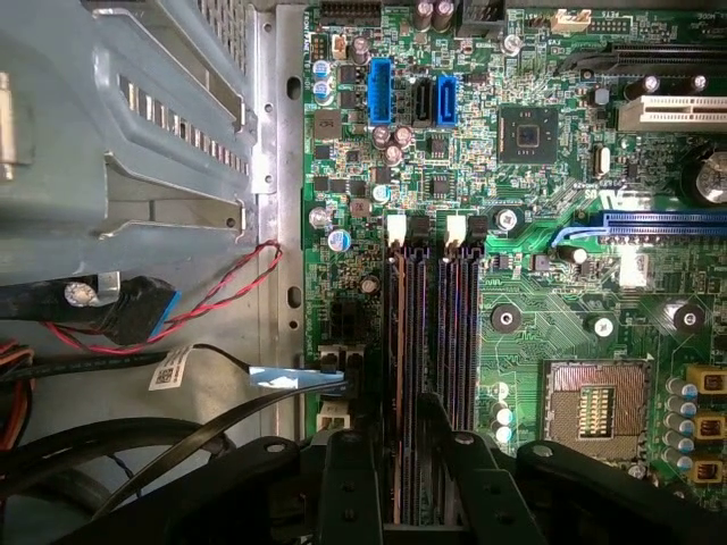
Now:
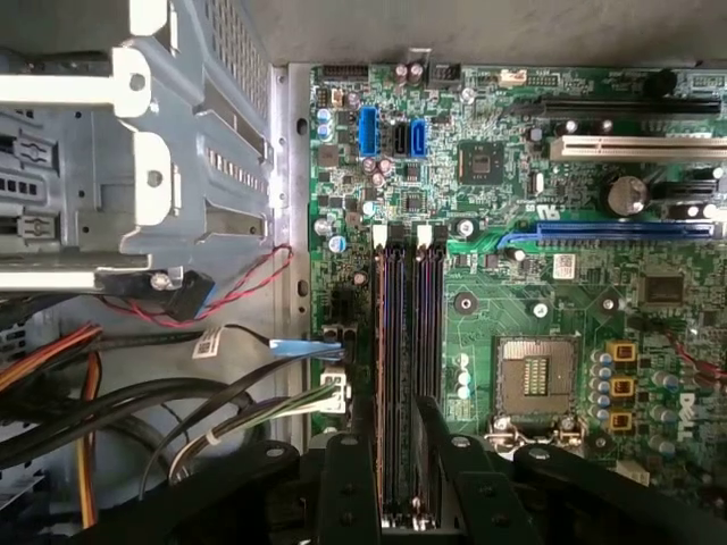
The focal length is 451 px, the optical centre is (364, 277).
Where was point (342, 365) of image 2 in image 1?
[345, 400]
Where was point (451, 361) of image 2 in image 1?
[486, 392]
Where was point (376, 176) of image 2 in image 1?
[391, 150]
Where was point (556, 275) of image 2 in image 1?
[623, 281]
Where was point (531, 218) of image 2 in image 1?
[591, 207]
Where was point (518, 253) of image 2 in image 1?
[578, 253]
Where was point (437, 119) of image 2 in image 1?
[471, 77]
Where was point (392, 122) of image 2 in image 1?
[412, 79]
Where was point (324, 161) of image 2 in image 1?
[322, 131]
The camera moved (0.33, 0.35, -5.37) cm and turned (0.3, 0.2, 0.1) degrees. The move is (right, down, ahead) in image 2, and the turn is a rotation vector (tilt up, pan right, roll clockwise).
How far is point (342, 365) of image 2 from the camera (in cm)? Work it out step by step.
In image 1: (345, 400)
Lens distortion: small
Corrected for the turn = (345, 400) rotated by (-0.3, -0.2, -0.1) degrees = (344, 403)
Parallax in y = 403 − 365 = 38 px
Pixels from centre = 403 − 277 = 126 px
Depth = (focal length × move down − pixels from centre × move ahead) ÷ parallax = (451 × 0.35 − 126 × (-5.37)) ÷ 38 = (157.85 − (-676.62)) ÷ 38 = 834.47 ÷ 38 = 22.0 cm
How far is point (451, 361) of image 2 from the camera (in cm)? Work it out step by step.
In image 1: (486, 392)
Lens distortion: small
Corrected for the turn = (486, 392) rotated by (-0.3, -0.2, -0.1) degrees = (485, 394)
Parallax in x = 485 − 451 = 34 px
Pixels from centre = 485 − 364 = 121 px
Depth = (focal length × move right − pixels from centre × move ahead) ÷ parallax = (451 × 0.33 − 121 × (-5.37)) ÷ 34 = (148.83 − (-649.77)) ÷ 34 = 798.6 ÷ 34 = 23.5 cm
